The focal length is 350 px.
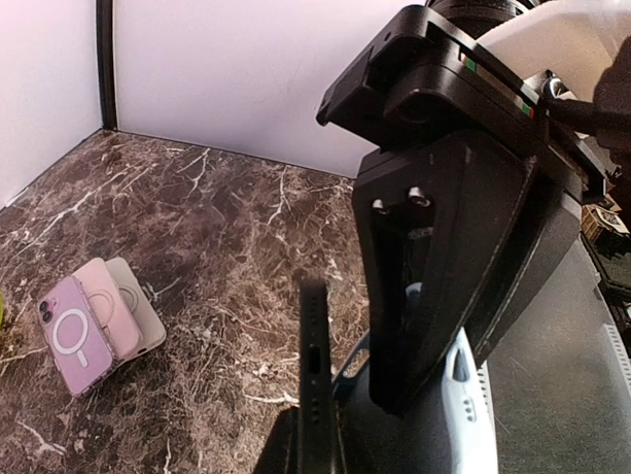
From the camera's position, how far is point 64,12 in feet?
1.597

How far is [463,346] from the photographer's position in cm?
8.4

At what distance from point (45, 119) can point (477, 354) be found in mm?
804

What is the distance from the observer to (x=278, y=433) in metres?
0.075

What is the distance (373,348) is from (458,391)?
1.56 inches

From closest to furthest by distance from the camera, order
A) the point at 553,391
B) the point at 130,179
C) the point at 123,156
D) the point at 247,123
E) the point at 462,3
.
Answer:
the point at 462,3 → the point at 553,391 → the point at 130,179 → the point at 123,156 → the point at 247,123

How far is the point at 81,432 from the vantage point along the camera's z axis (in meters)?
0.269

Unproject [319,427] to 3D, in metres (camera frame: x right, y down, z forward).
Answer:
(0.001, 0.040, 0.067)

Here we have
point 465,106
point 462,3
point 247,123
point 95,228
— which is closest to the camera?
point 465,106

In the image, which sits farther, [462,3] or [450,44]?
[462,3]

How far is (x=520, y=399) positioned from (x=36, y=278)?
69.2 centimetres

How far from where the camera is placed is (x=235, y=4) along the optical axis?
1.911ft

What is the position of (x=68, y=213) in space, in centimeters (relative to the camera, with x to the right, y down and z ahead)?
(-41.3, -3.8, 49.1)

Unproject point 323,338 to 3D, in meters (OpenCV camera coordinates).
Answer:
(0.002, 0.025, 0.083)

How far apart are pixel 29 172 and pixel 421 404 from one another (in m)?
0.777

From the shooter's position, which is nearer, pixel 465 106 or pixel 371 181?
pixel 465 106

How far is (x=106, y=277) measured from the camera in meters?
0.383

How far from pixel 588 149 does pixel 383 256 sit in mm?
86

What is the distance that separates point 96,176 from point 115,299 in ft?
1.105

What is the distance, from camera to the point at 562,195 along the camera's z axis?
0.086 m

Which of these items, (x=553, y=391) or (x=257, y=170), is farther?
(x=257, y=170)

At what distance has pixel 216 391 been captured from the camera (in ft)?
1.138

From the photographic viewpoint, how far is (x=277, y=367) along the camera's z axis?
0.386 meters
